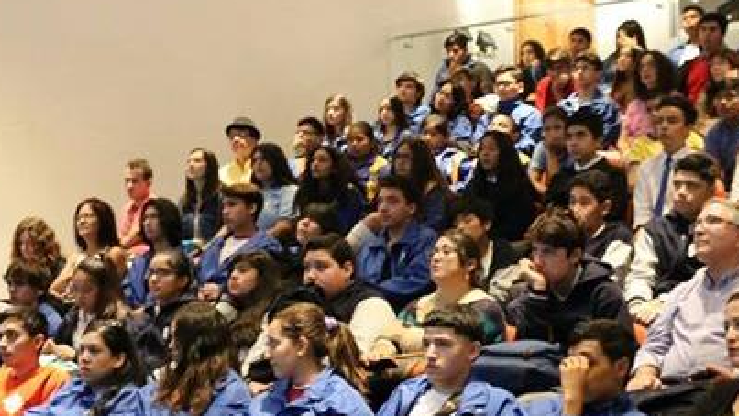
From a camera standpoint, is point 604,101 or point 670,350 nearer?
point 670,350

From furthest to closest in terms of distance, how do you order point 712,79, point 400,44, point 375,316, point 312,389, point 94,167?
point 400,44 → point 94,167 → point 712,79 → point 375,316 → point 312,389

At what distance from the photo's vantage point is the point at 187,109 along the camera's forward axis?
35.7ft

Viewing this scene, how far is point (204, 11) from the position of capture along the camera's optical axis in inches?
437

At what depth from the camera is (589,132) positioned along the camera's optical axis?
750 cm

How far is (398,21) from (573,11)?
2308 mm

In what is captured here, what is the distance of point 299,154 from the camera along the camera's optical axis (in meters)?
9.60

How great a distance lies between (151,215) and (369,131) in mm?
2123

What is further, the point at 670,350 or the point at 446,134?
the point at 446,134

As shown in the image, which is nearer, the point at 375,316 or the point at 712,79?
the point at 375,316

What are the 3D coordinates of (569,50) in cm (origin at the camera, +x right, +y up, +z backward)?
(144, 113, -1004)

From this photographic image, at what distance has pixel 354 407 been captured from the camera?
4606 mm

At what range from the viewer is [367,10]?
40.7 ft

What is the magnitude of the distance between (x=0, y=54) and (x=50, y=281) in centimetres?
250

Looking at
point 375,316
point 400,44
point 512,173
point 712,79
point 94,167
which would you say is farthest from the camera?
point 400,44

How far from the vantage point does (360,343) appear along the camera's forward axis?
18.7 ft

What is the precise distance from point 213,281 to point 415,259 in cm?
136

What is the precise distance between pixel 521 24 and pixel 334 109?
189 centimetres

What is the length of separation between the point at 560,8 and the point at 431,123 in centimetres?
253

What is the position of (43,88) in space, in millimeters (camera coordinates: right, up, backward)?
(-2266, 820, -9913)

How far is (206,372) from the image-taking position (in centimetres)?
490

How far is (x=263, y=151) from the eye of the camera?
9141 mm

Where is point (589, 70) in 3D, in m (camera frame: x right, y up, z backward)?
(1.41, 0.88, -8.93)
